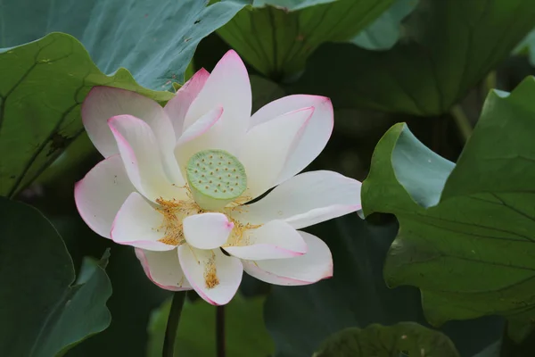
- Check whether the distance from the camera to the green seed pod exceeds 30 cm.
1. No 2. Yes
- 2
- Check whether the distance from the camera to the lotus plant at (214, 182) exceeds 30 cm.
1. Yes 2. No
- 1
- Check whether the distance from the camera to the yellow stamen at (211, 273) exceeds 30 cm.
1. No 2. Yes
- 2
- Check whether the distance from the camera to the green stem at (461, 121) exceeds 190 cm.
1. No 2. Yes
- 1
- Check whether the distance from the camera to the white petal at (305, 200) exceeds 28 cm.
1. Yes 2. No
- 1
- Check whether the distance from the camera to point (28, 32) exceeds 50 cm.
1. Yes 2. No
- 1
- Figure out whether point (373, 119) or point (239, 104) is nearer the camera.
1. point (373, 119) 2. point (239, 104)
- 2
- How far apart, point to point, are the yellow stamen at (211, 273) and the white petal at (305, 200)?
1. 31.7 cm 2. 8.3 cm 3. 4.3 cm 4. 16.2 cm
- 2
